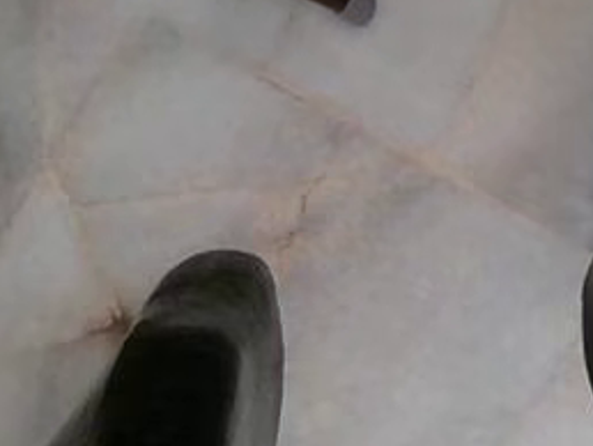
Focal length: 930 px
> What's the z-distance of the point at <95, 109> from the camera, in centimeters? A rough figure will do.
Estimated at 73 centimeters.
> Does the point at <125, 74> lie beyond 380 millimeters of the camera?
yes
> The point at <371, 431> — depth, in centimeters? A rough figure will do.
Roughly 65 centimeters.
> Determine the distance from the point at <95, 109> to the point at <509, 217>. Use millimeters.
It's about 330 millimeters.
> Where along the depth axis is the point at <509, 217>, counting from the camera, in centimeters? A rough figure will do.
The point at <509, 217> sits about 68 centimeters away.
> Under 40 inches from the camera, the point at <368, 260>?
yes
